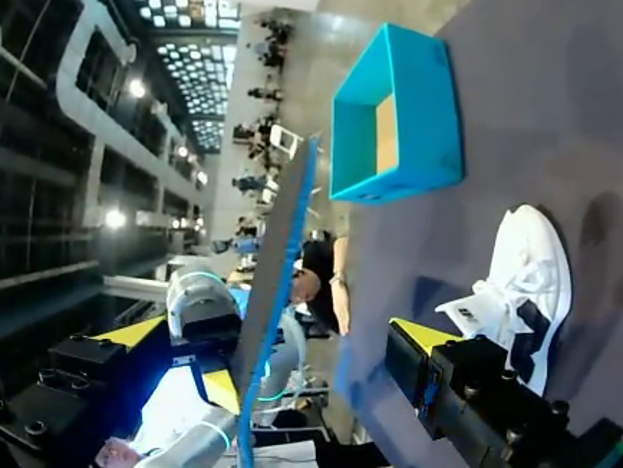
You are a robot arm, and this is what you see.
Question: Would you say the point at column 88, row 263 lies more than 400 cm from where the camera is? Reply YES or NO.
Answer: YES

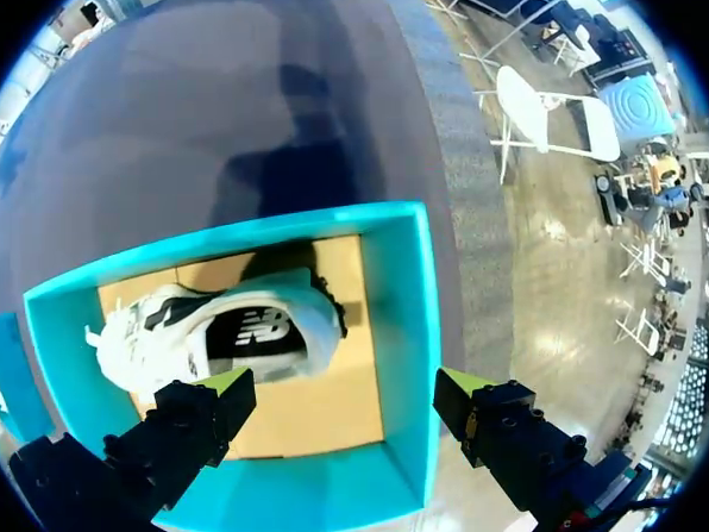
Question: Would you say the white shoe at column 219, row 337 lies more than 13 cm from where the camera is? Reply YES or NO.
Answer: YES

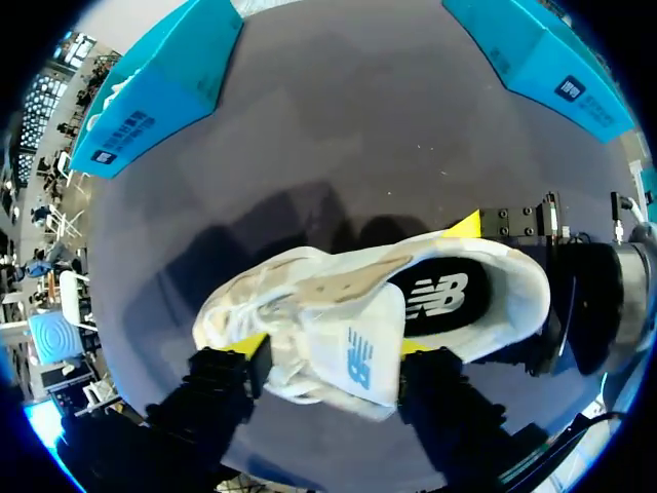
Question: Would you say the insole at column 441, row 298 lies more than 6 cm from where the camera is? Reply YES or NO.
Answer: YES

